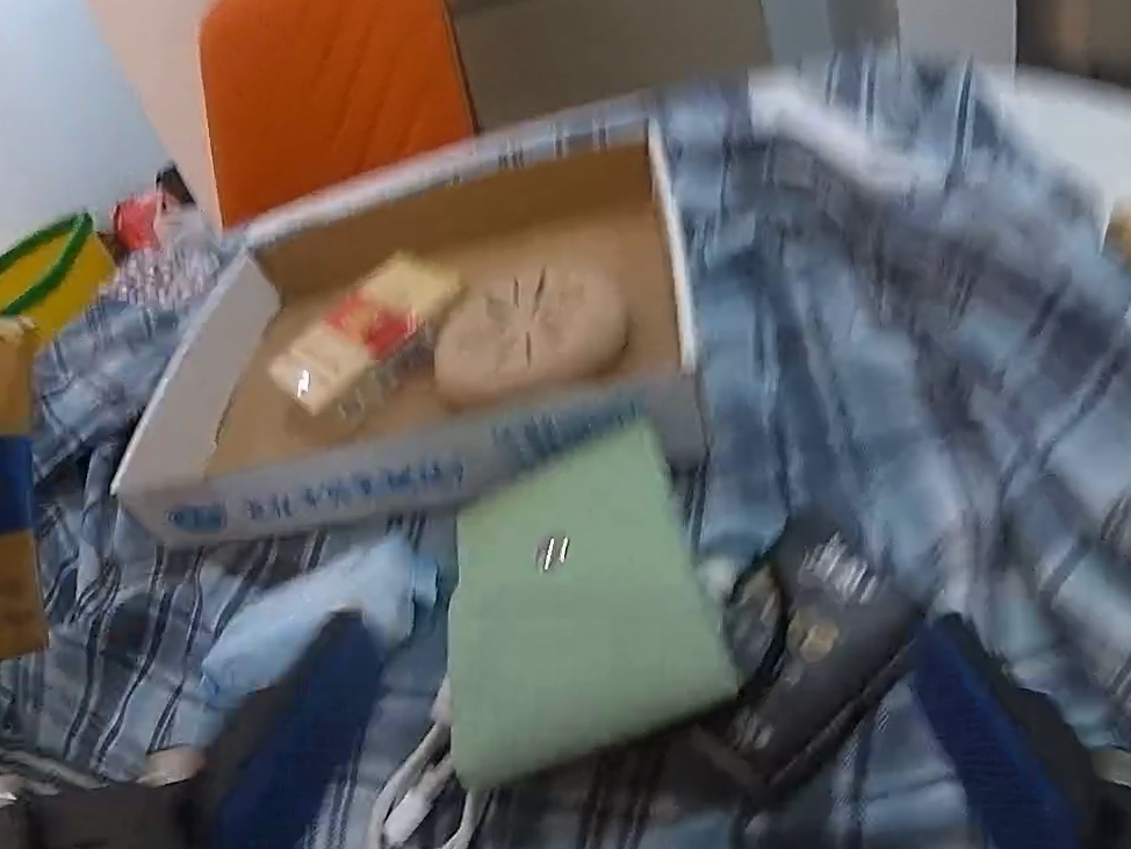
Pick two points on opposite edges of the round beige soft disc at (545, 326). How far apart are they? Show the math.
Real size ~ 8.0 cm
Edge pixels: (435, 354), (625, 306)
Size in the image = sqrt((625 - 435)**2 + (354 - 306)**2) = 196 px
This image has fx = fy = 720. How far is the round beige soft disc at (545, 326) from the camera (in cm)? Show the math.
Depth = focal length * real size / size in the image = 720 * 8.0 / 196 = 29.4 cm
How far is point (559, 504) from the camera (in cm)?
20.3
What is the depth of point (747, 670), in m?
0.165
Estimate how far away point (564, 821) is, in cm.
16.8
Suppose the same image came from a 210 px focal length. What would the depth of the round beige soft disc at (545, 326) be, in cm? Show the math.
Depth = focal length * real size / size in the image = 210 * 8.0 / 196 = 8.6 cm
